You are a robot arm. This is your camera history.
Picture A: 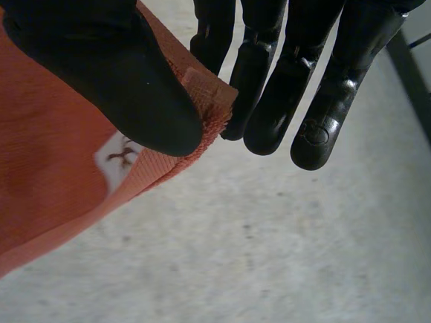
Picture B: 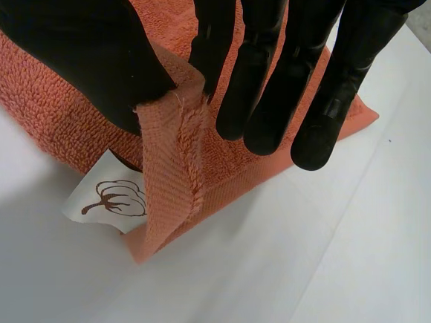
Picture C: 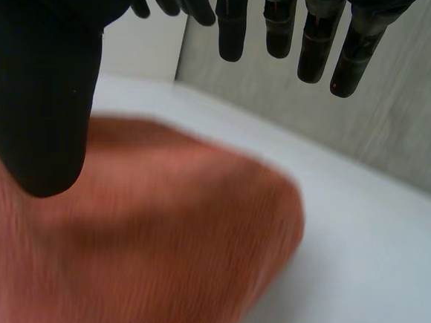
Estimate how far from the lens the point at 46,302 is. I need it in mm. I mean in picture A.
455mm

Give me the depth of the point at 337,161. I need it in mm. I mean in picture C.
554mm

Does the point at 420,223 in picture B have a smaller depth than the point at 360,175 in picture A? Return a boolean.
True

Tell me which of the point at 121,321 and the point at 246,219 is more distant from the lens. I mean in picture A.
The point at 246,219

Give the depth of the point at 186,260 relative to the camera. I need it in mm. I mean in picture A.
570mm

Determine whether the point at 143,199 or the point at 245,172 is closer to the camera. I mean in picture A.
The point at 143,199

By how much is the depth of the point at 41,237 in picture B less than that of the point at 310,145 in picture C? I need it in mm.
466mm

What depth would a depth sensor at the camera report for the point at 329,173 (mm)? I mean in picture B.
257mm

